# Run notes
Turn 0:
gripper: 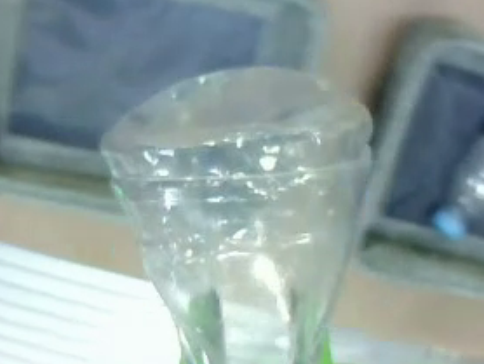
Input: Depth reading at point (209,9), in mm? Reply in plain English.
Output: Close to 541 millimetres.
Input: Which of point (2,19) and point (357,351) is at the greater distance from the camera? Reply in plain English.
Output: It's point (357,351).
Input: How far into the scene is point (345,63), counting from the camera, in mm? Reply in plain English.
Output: Around 568 millimetres.
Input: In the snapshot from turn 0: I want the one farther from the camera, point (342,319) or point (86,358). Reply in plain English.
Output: point (86,358)
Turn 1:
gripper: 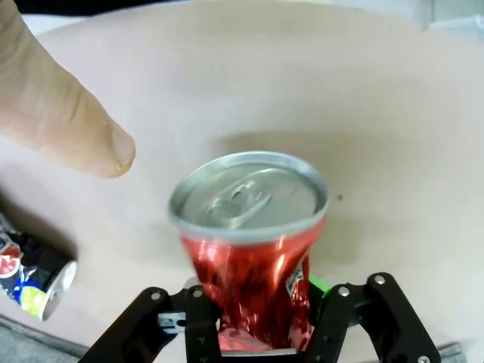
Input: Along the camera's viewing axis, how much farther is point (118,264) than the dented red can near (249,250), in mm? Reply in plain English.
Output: Just about 65 millimetres.
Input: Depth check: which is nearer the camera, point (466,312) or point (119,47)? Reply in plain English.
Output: Point (119,47) is the nearer one.
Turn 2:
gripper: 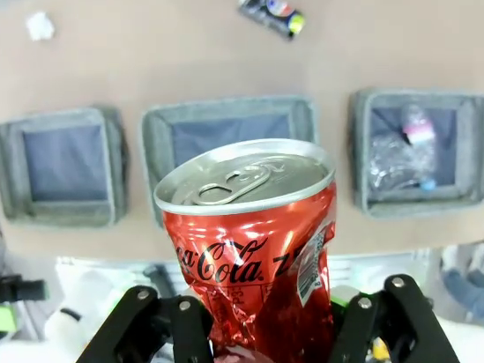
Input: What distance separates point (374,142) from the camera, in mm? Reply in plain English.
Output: About 571 millimetres.
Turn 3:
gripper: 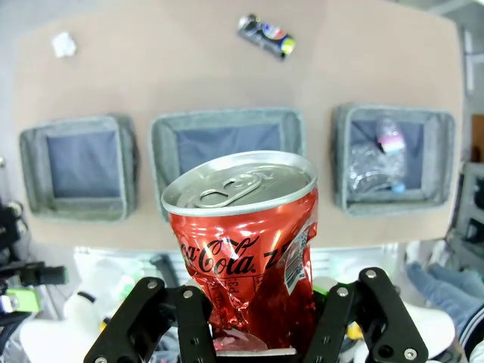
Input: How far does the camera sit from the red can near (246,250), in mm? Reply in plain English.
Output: Looks like 98 millimetres.
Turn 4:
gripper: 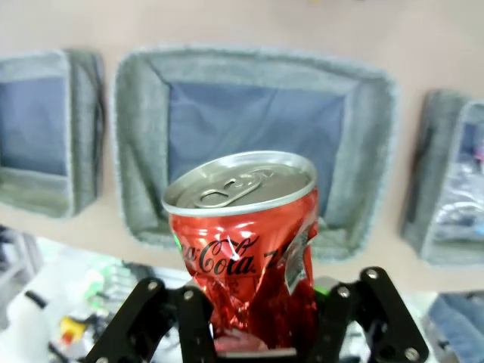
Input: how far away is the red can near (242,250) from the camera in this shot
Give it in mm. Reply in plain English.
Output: Roughly 99 millimetres from the viewpoint.
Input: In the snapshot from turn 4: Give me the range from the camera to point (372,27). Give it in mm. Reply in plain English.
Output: The camera is 276 millimetres from point (372,27).
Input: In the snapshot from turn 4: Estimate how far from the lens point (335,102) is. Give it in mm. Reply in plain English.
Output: I'd say 306 millimetres.
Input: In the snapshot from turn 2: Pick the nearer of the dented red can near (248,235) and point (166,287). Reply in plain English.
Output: I'd say the dented red can near (248,235).
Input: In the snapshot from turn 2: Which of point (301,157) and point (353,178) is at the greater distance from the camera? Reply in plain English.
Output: Point (353,178), I'd say.
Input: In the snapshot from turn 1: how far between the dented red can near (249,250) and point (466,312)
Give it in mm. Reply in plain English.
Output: Just about 227 millimetres.
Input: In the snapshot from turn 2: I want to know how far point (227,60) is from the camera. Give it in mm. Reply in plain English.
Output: Approximately 554 millimetres.
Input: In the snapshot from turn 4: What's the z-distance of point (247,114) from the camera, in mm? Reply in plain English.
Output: About 322 millimetres from the camera.
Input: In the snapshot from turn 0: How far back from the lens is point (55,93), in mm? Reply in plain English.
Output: I'd say 565 millimetres.
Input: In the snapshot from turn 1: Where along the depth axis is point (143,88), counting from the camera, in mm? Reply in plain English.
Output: It's about 120 millimetres away.
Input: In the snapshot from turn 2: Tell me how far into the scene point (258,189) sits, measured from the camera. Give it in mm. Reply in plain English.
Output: 118 millimetres or so.
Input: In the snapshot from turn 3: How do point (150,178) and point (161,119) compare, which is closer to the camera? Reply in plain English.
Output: Point (161,119), I think.
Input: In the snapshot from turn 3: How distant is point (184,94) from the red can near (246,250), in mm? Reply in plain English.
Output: About 516 millimetres.
